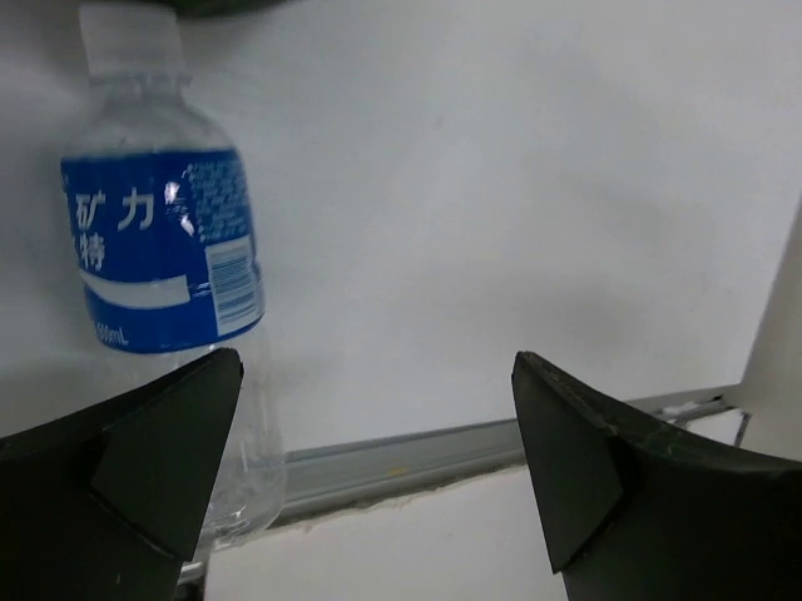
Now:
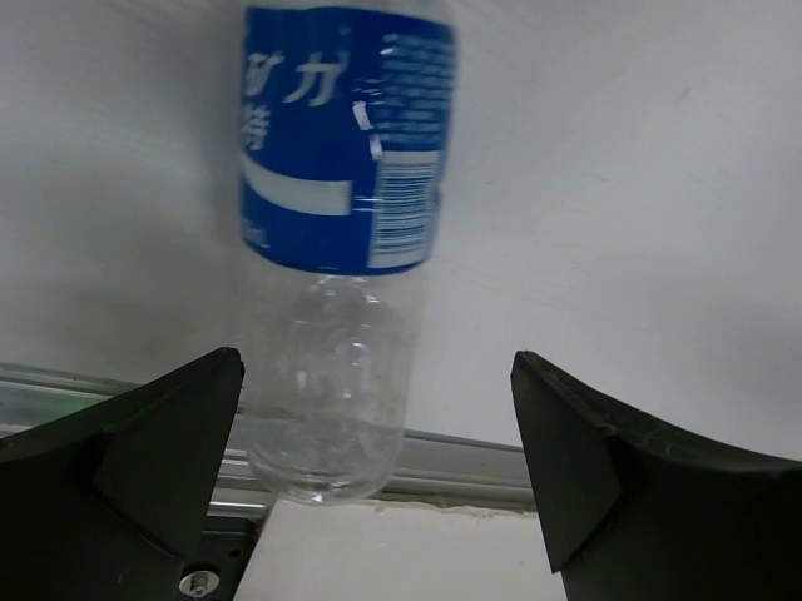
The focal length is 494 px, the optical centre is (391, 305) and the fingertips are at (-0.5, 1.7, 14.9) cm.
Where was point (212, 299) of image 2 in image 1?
[87, 401]
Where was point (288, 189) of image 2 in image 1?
[135, 293]
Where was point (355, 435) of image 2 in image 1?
[242, 479]
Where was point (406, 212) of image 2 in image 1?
[237, 286]
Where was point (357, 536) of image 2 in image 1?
[297, 559]
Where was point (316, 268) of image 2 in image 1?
[173, 348]
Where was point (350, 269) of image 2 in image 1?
[203, 340]
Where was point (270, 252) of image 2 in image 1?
[129, 346]
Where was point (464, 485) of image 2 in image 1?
[380, 483]
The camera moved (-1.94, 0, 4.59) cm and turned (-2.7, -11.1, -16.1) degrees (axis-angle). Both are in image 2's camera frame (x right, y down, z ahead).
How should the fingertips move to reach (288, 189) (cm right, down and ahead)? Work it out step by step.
Match in image 1: (135, 293)
Lens distortion: small
Without the rotation = (135, 293) rotated by (2.7, 11.1, 16.1) degrees = (260, 219)
Shift in y = 219 − 189 = 30 px
Pixels from centre = 219 − 305 = -86 px
Depth = (focal length × move down − pixels from centre × move ahead) / shift = (494 × 0 − (-86) × 4.59) / 30 = (0 − (-394.74)) / 30 = 394.74 / 30 = 13.2 cm
Right of the camera = (x − centre x) × depth / focal length = (288 − 391) × 13.2 / 494 = -2.8 cm
Down from the camera = (y − centre y) × depth / focal length = (189 − 305) × 13.2 / 494 = -3.1 cm
Offset = (right, down, depth) − fingertips = (-2.8, -3.1, 13.2) − (-0.5, 1.7, 14.9) = (-2.3, -4.8, -1.7) cm
Between the fingers? no
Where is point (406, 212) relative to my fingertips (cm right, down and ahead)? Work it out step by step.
Match in image 1: (237, 286)
Lens distortion: small
Without the rotation = (237, 286) rotated by (2.7, 11.1, 16.1) degrees = (350, 237)
Shift in x = 350 − 406 = -56 px
Pixels from centre = 350 − 391 = -41 px
Depth = (focal length × move right − pixels from centre × move ahead) / shift = (494 × (-1.94) − (-41) × 4.59) / (-56) = (-958.36 − (-188.19)) / (-56) = -770.17 / (-56) = 13.8 cm
Right of the camera = (x − centre x) × depth / focal length = (406 − 391) × 13.8 / 494 = 0.4 cm
Down from the camera = (y − centre y) × depth / focal length = (212 − 305) × 13.8 / 494 = -2.6 cm
Offset = (right, down, depth) − fingertips = (0.4, -2.6, 13.8) − (-0.5, 1.7, 14.9) = (0.9, -4.3, -1.1) cm
Between the fingers? no
